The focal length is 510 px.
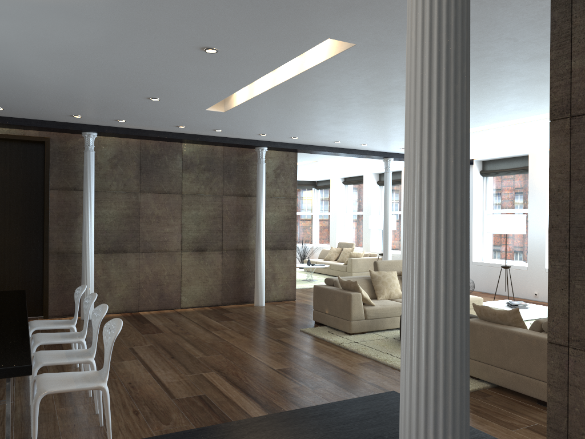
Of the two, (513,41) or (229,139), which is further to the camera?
(229,139)

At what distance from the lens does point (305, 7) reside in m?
3.41

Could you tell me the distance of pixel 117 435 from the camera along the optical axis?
12.0 ft

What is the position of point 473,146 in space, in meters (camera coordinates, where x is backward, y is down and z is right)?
(-9.56, -1.37, 3.42)

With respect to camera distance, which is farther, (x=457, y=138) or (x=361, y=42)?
(x=361, y=42)

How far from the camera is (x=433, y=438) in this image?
4.05 feet

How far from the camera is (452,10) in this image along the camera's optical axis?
1244 mm

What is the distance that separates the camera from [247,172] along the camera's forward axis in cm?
943

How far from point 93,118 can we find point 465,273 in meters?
6.98

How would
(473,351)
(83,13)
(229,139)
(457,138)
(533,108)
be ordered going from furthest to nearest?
(229,139) → (533,108) → (473,351) → (83,13) → (457,138)

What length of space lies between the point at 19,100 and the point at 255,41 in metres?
3.73

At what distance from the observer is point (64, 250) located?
7.96 m

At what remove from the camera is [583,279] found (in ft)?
7.11

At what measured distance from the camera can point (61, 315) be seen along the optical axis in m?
7.94

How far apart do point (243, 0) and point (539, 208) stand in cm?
873

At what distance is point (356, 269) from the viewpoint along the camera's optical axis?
13.4 meters

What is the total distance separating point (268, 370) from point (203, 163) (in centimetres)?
473

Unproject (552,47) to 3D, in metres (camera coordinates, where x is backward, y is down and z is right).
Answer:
(-2.30, -0.78, 1.18)

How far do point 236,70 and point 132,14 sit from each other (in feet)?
4.72

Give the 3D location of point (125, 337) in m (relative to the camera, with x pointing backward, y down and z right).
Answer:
(-6.68, 1.55, -2.19)

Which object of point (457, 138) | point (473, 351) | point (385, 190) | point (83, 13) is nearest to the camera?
point (457, 138)

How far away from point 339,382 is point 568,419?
2.90 meters

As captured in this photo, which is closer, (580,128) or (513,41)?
(580,128)
